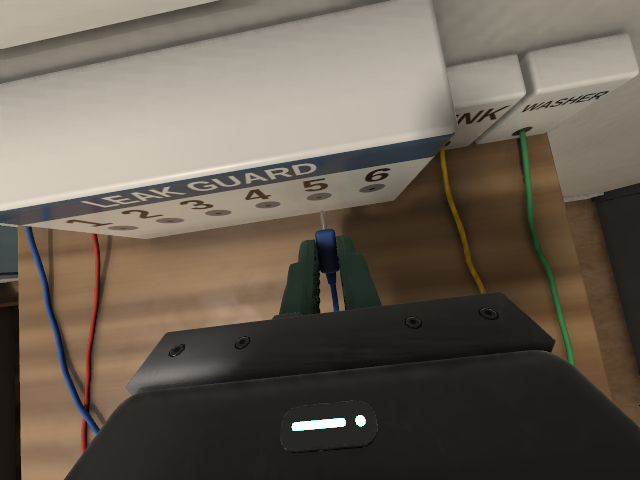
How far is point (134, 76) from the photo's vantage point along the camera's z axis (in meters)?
0.12

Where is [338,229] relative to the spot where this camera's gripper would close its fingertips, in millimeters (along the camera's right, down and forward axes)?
(12, -17, 58)

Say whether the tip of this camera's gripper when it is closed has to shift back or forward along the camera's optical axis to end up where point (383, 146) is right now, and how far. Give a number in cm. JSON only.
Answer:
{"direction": "back", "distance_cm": 5.9}

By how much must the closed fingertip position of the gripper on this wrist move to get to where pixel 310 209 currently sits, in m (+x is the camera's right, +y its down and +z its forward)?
(-0.014, -0.034, 0.041)

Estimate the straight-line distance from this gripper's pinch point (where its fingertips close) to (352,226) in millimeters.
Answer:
65

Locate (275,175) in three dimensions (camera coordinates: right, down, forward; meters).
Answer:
(-0.023, -0.033, 0.120)

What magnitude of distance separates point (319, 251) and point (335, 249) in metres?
0.01

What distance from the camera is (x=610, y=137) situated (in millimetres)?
331

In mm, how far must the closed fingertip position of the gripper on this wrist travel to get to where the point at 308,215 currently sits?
70

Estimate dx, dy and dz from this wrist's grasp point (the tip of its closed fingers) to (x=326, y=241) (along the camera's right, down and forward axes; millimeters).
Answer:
(-1, -6, -6)

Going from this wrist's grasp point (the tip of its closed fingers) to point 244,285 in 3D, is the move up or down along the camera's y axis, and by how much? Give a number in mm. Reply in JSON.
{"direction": "down", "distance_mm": 37}

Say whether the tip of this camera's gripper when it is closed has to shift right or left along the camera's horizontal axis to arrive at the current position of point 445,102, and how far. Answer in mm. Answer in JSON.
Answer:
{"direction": "right", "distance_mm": 49}

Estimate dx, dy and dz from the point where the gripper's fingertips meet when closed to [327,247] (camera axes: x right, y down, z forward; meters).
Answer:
(0.000, -0.002, -0.006)

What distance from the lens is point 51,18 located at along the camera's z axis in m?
0.10

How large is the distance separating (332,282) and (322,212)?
49 millimetres

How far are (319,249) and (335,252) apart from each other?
1.1 cm

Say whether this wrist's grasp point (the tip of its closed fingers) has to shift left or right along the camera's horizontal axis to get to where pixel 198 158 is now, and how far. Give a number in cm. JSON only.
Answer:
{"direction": "left", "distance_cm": 6.2}

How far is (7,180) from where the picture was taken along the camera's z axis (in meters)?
0.12

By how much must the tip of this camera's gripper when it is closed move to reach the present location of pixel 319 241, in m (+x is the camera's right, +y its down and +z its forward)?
(-0.006, -0.006, -0.005)

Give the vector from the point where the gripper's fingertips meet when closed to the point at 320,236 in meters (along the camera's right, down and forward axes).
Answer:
(-0.005, -0.009, -0.005)
